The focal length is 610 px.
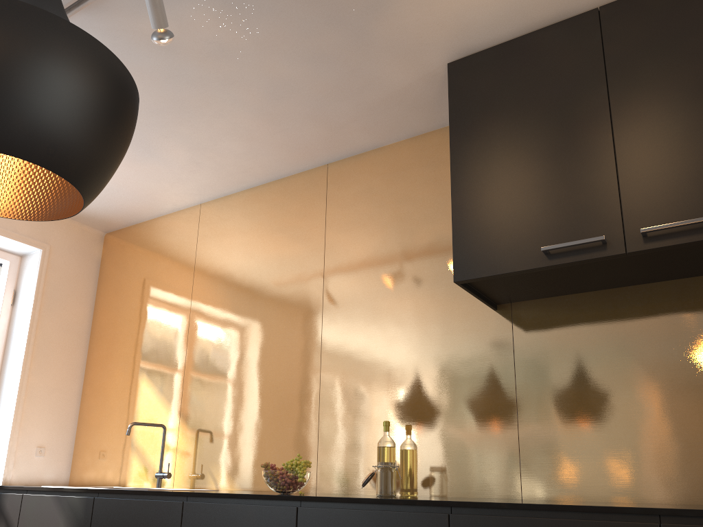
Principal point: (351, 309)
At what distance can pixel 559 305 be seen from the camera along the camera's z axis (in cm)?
269

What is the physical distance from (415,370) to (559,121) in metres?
1.30

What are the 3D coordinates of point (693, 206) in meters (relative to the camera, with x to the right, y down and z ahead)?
(1.15, -0.35, 2.04)

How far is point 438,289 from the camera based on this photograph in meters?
3.04

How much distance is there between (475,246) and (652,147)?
72 centimetres

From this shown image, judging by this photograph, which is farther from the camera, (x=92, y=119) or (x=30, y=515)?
(x=30, y=515)

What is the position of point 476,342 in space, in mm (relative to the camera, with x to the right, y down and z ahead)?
(586, 155, 2856)

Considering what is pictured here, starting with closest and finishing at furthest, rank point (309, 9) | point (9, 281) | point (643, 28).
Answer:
point (643, 28), point (309, 9), point (9, 281)

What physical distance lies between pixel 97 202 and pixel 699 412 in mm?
3822

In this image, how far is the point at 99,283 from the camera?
15.2 feet

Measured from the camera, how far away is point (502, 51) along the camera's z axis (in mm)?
2608

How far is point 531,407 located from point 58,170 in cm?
218

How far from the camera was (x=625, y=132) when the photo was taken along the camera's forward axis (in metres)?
2.23

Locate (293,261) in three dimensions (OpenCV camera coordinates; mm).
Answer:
(-345, -286, 3615)

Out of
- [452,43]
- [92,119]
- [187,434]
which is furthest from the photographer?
[187,434]

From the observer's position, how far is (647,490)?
2326mm

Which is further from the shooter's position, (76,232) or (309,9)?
(76,232)

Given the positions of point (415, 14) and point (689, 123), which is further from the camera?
point (415, 14)

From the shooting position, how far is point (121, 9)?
2491 mm

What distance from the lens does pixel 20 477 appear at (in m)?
3.98

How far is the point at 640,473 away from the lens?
2.35 meters

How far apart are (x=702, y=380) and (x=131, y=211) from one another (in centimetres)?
369

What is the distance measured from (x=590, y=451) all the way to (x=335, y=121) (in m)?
2.05
